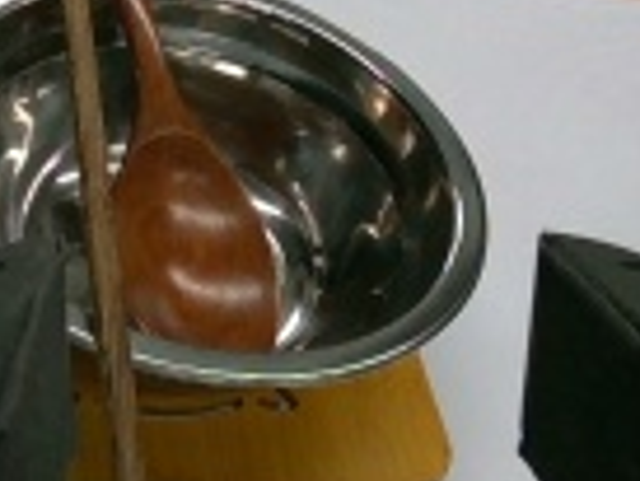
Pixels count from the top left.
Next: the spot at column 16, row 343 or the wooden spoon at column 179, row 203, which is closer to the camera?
spot at column 16, row 343
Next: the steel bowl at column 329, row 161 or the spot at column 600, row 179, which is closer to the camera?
steel bowl at column 329, row 161
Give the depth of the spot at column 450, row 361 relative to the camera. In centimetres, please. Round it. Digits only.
28
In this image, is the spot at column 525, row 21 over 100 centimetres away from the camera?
no
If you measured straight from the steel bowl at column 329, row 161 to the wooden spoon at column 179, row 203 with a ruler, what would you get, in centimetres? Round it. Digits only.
5
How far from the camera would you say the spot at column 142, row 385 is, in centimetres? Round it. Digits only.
23
